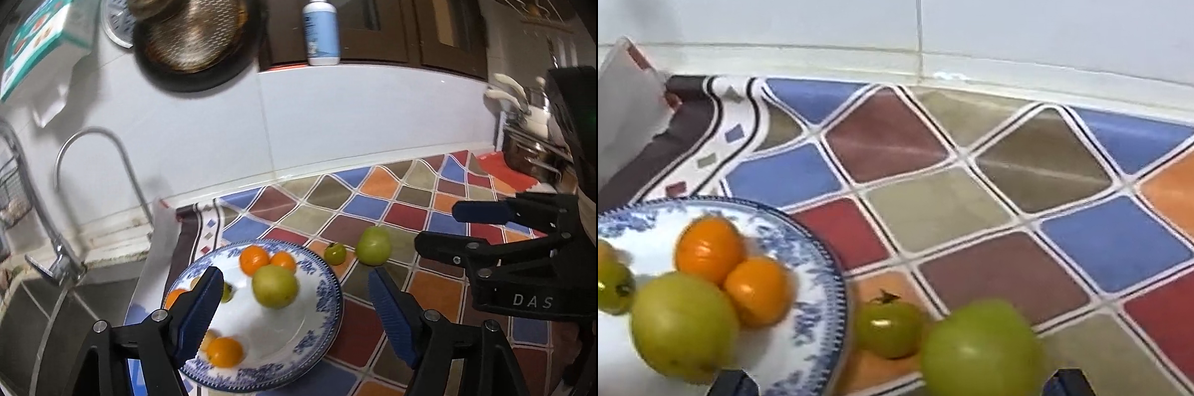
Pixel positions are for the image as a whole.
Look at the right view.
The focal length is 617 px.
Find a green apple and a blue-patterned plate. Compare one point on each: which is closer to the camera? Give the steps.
Green apple: pixel (982, 360), depth ≈ 23.2 cm
Blue-patterned plate: pixel (827, 329), depth ≈ 28.3 cm
Comparison: 23.2 < 28.3
Closer: green apple
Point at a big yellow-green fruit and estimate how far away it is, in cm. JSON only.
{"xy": [685, 325], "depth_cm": 24.9}
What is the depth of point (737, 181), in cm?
40.9
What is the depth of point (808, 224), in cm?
36.7
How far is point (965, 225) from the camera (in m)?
0.36
